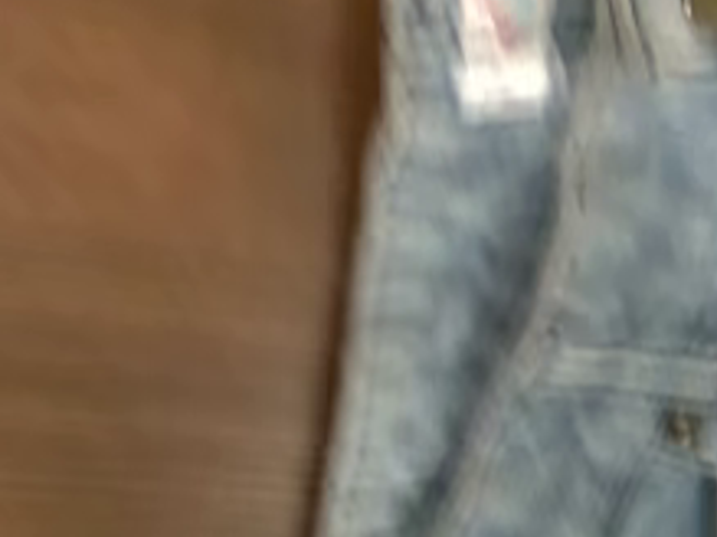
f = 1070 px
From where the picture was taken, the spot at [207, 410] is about 7.6 inches away.
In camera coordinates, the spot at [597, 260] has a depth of 8.4 inches.
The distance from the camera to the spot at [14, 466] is 7.2 inches.
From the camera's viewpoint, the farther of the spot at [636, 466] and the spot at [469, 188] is the spot at [636, 466].
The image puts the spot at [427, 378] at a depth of 8.2 inches.
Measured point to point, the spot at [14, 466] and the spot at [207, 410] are 1.4 inches apart.
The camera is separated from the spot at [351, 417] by 8.1 inches.
